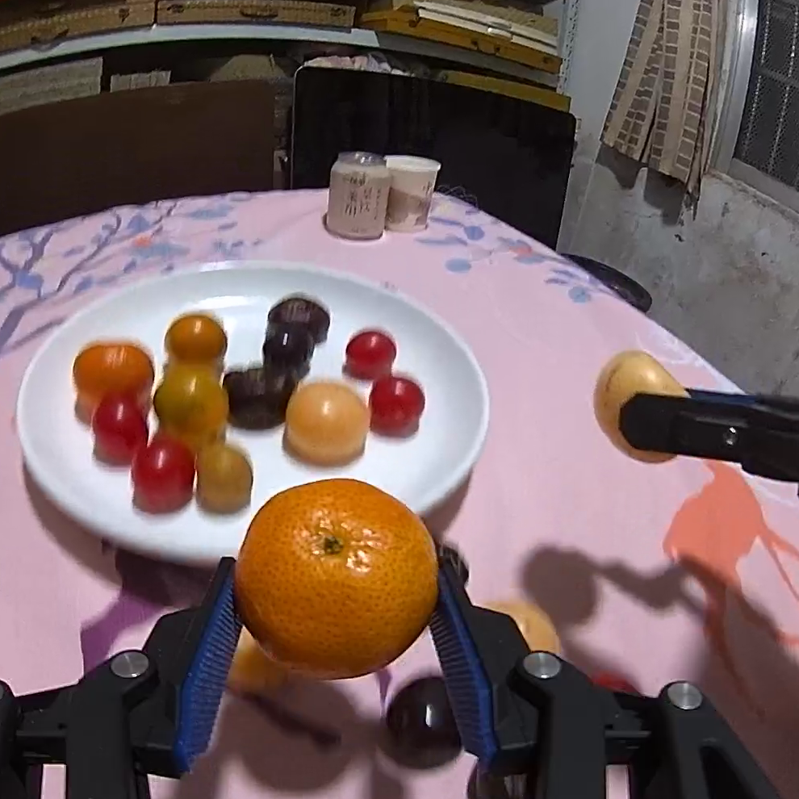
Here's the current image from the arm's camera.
Is the sign of range_to(the paper cup) minus range_to(the tangerine seen at [334, 574]) positive or negative?
positive
If the paper cup is ranked as more distant from the camera than the tangerine seen at [334, 574], is that ranking correct or wrong?
correct
